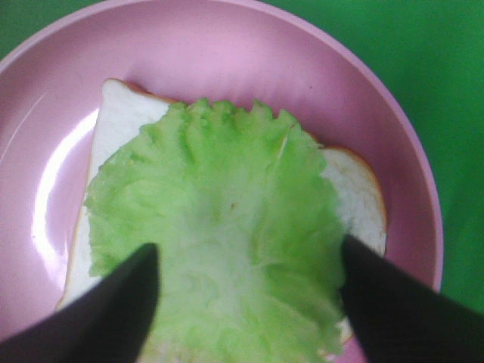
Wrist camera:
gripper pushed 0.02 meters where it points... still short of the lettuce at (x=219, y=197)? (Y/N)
Y
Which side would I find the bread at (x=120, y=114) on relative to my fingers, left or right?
That's left.
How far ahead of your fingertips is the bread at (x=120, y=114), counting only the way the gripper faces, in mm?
Close to 53 millimeters.
